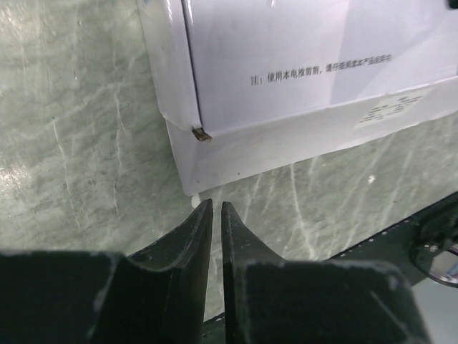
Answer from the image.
Operator: Does reaching the box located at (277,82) mean moving the hand left or right?
Robot: right
Operator: Tell me the along-axis distance from the gripper's tips to the box. (in millimeters)
Robot: 27
